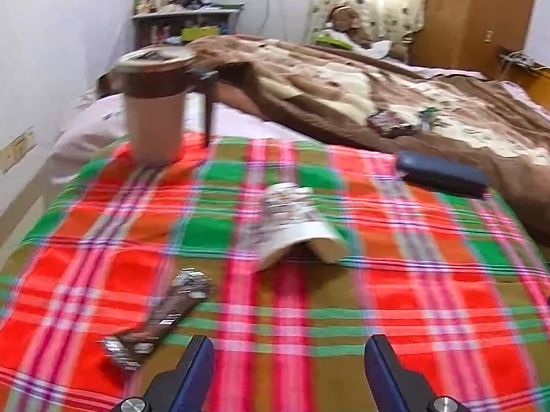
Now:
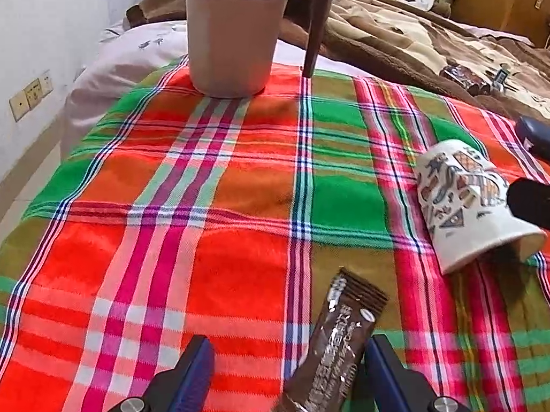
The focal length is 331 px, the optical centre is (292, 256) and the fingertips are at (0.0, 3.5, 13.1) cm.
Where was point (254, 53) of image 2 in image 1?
[168, 135]
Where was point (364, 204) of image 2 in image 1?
[218, 233]
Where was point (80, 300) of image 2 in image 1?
[49, 285]
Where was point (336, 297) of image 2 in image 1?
[179, 282]
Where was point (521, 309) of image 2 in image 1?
[322, 294]
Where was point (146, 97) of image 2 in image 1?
[100, 167]
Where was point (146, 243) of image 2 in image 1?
[87, 257]
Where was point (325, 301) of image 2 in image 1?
[171, 285]
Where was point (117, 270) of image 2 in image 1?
[70, 270]
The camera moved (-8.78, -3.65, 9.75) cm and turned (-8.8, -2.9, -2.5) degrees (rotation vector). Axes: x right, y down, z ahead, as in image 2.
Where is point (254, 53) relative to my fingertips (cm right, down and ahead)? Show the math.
In image 1: (168, 135)
Lens distortion: too large to triangulate
Depth ≈ 22.0 cm
Right of the camera ≈ -2.9 cm
Down from the camera ≈ -15.8 cm
Offset = (right, down, depth) − fingertips = (-2.9, -15.8, 22.0) − (0.0, 3.5, 13.1) = (-2.9, -19.3, 8.9) cm
If I closed now, would that point be between the fingertips? no
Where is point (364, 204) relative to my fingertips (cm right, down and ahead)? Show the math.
In image 1: (218, 233)
Lens distortion: small
Corrected for the turn = (218, 233) rotated by (8.8, 2.9, 2.5) degrees = (236, 179)
Parallax in x = 236 − 364 = -128 px
Pixels from centre = 236 − 292 = -56 px
Depth = (focal length × move right − pixels from centre × move ahead) ÷ parallax = (331 × (-8.78) − (-56) × 9.75) ÷ (-128) = (-2906.18 − (-546)) ÷ (-128) = -2360.18 ÷ (-128) = 18.4 cm
Right of the camera = (x − centre x) × depth ÷ focal length = (364 − 292) × 18.4 ÷ 331 = 4.0 cm
Down from the camera = (y − centre y) × depth ÷ focal length = (204 − 256) × 18.4 ÷ 331 = -2.9 cm
Offset = (right, down, depth) − fingertips = (4.0, -2.9, 18.4) − (0.0, 3.5, 13.1) = (4.0, -6.4, 5.3) cm
If I closed now, would that point be between the fingertips? no
